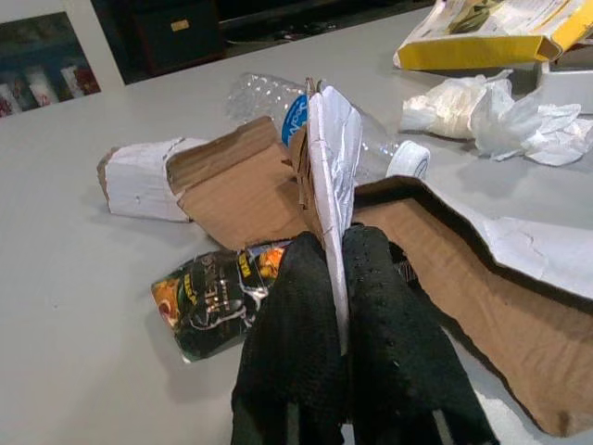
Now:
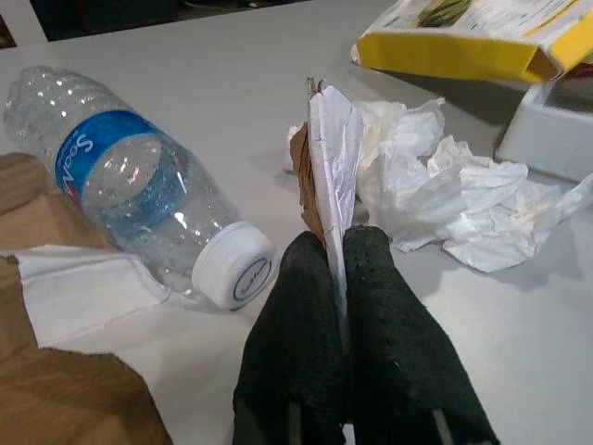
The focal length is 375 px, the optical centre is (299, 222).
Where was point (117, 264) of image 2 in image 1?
hidden
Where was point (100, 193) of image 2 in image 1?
hidden
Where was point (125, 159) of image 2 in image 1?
hidden
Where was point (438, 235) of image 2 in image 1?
[522, 146]
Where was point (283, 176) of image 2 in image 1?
[399, 136]
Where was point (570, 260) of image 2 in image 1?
out of view
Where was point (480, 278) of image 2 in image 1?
[555, 168]
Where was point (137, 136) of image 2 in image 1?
hidden
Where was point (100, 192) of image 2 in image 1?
hidden
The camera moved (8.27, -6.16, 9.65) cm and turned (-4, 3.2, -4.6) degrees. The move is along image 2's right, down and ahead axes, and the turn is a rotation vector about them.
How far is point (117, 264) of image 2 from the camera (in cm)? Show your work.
Same point in image 1: hidden, so can't triangulate
Depth ≈ 14.5 cm
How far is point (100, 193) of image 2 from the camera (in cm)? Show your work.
Same point in image 1: hidden, so can't triangulate
Depth ≈ 14.8 cm
